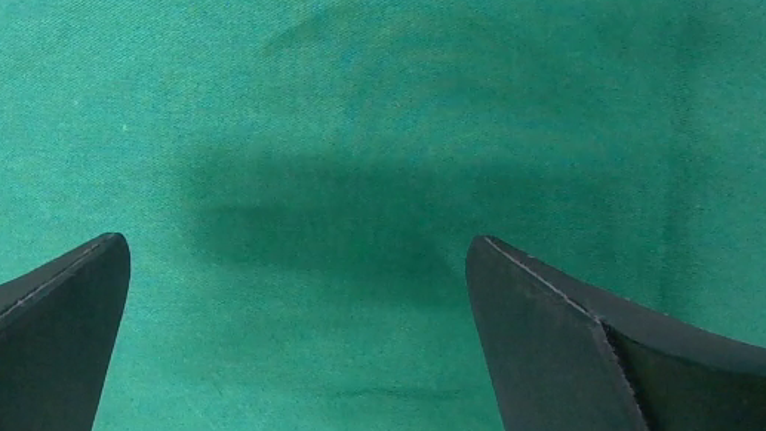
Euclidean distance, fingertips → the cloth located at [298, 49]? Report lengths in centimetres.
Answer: 5.3 centimetres
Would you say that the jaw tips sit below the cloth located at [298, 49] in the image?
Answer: yes
